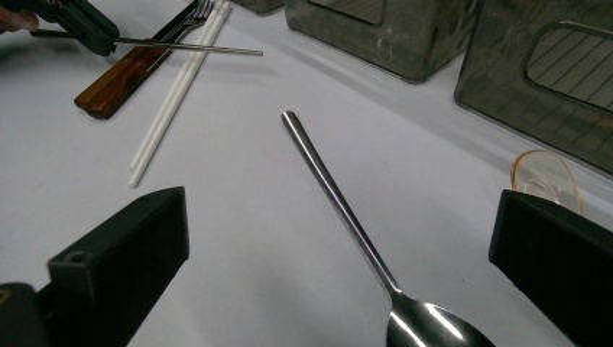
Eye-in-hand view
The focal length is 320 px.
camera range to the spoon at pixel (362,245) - 14.6cm
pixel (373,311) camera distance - 12.7cm
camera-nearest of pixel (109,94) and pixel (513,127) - pixel (513,127)
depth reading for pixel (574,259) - 6.3cm
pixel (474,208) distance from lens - 15.1cm
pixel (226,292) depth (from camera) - 14.0cm
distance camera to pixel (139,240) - 6.8cm
